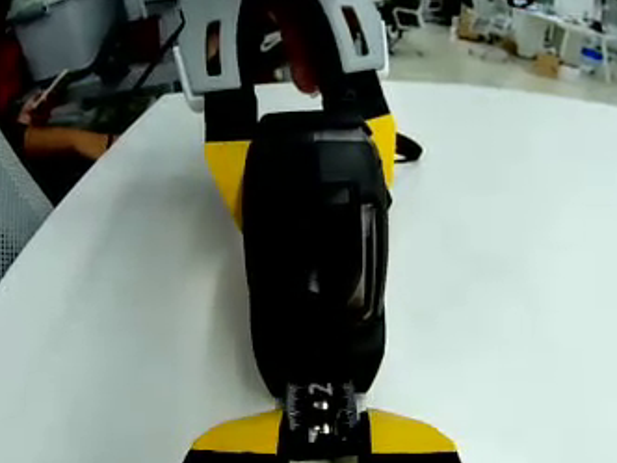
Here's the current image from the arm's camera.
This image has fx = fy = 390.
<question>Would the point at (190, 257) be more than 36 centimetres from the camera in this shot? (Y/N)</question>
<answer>N</answer>
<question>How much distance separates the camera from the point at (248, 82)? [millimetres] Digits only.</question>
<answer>163</answer>
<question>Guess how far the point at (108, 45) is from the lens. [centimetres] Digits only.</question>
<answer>102.4</answer>
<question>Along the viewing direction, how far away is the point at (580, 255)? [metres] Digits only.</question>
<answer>0.188</answer>
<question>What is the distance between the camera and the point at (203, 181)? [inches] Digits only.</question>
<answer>11.0</answer>
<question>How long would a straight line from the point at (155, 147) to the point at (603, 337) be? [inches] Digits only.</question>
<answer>14.1</answer>
